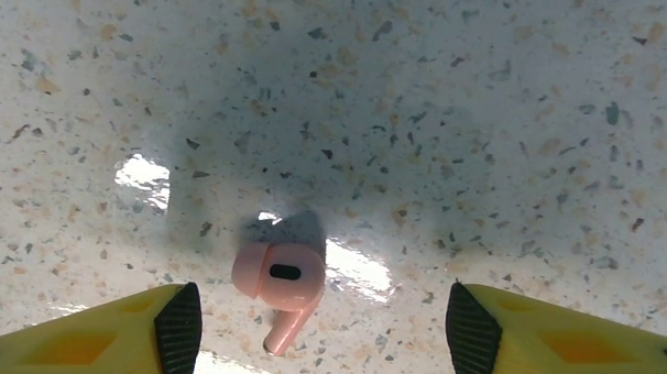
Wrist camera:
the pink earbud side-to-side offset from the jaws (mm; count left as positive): +8
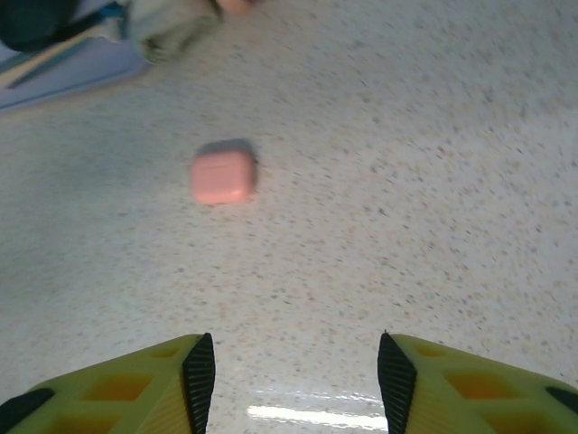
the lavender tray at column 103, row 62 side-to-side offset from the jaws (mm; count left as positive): +199
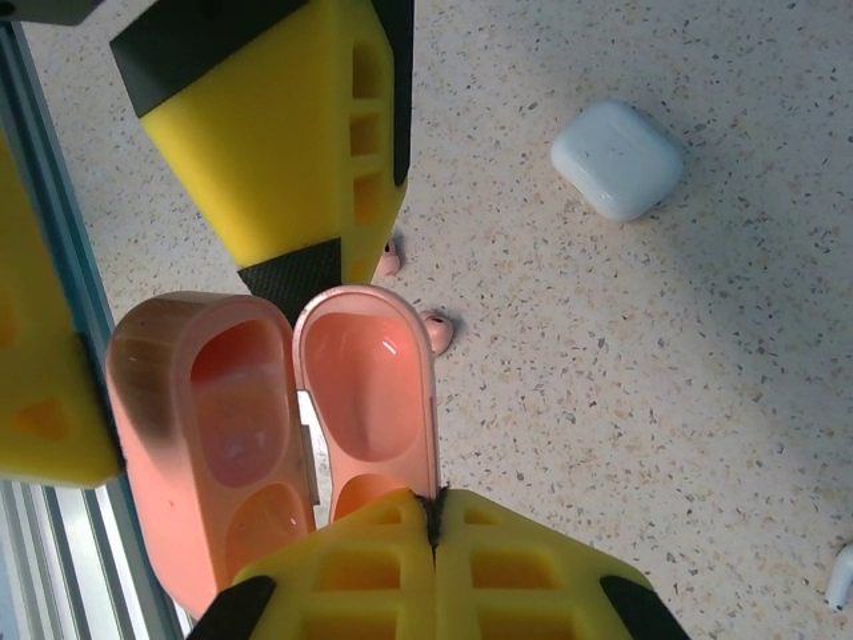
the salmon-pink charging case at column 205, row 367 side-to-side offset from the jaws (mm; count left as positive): +34
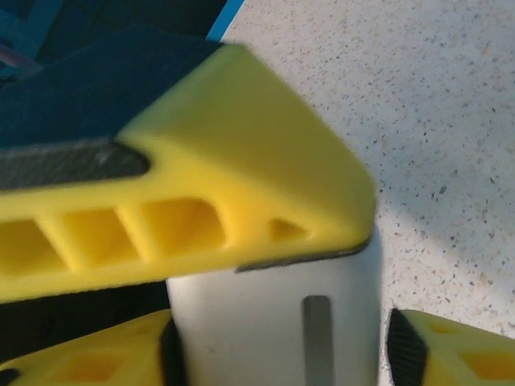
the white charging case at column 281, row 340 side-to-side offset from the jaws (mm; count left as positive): +2
